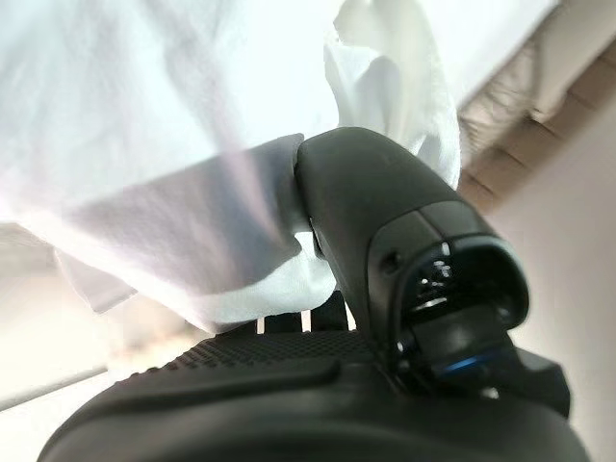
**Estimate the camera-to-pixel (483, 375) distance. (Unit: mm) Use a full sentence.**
The camera is separated from pixel (483, 375) by 49 mm.

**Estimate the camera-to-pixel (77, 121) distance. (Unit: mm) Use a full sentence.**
The camera is separated from pixel (77, 121) by 95 mm.

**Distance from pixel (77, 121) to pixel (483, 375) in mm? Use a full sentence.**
The 3D distance between pixel (483, 375) and pixel (77, 121) comes to 127 mm.

